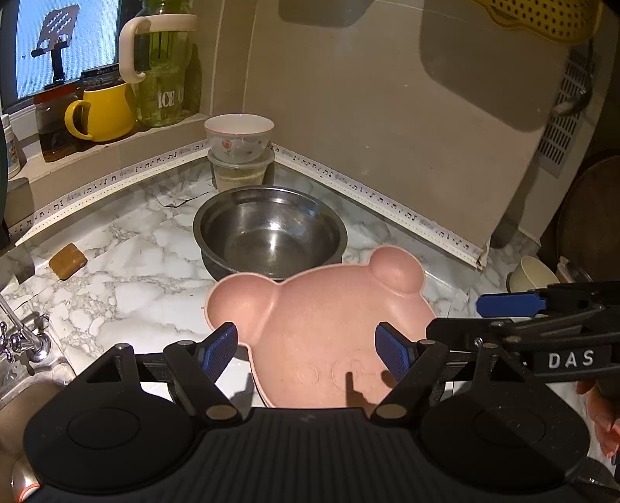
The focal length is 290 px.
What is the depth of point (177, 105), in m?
0.395
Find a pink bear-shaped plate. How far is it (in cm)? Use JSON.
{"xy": [329, 321], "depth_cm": 29.5}
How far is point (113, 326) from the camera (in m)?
0.267
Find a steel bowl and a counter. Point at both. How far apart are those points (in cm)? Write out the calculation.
Steel bowl: at (269, 231), depth: about 43.1 cm
Counter: at (135, 271), depth: about 33.2 cm
Difference across the image: about 17.6 cm
Depth difference = 43.1 - 33.2 = 9.9 cm
Distance = sqrt(difference across the image^2 + depth difference^2) = sqrt(17.6^2 + 9.9^2) = 20.2 cm
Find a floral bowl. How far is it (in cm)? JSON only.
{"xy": [238, 135], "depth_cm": 38.9}
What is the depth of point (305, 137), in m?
0.465
